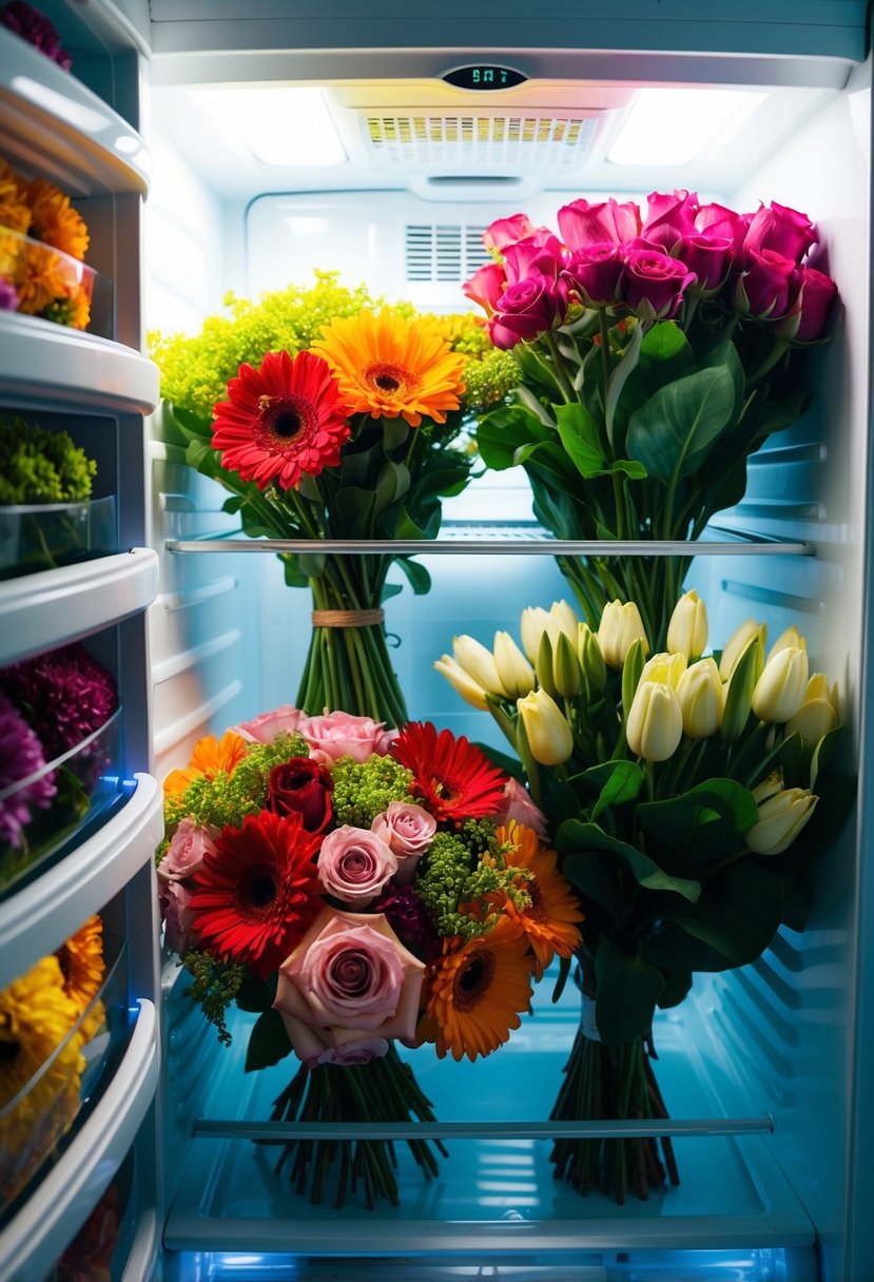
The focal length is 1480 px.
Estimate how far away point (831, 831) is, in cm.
101.8
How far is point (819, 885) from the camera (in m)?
1.053
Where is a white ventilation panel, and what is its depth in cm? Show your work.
Location: (479, 140)
Edge pixels: (363, 140), (590, 142)
Size in the image = √((590 - 363)² + (142 - 140)²) = 227 px
Physical size ≈ 18.1 cm
Depth = focal length · physical size / size in the image = 1480 · 18.1 / 227 = 118.0 cm
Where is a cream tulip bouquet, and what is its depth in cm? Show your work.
Location: (661, 827)
Edge pixels: (641, 1197), (693, 591)
Size in the image = √((693 - 641)² + (1197 - 591)²) = 608 px
Physical size ≈ 42.5 cm
Depth = focal length · physical size / size in the image = 1480 · 42.5 / 608 = 103.5 cm
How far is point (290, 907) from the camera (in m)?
0.970
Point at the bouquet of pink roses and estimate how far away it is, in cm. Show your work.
Location: (357, 914)
Edge pixels: (304, 714), (427, 1176)
Size in the image = √((427 - 304)² + (1176 - 714)²) = 478 px
Physical size ≈ 32.1 cm
Depth = focal length · physical size / size in the image = 1480 · 32.1 / 478 = 99.4 cm
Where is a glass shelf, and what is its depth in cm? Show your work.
Location: (493, 541)
Edge pixels: (171, 546), (812, 546)
Size in the image = 812 - 171 = 641 px
Physical size ≈ 45.0 cm
Depth = focal length · physical size / size in the image = 1480 · 45.0 / 641 = 103.9 cm
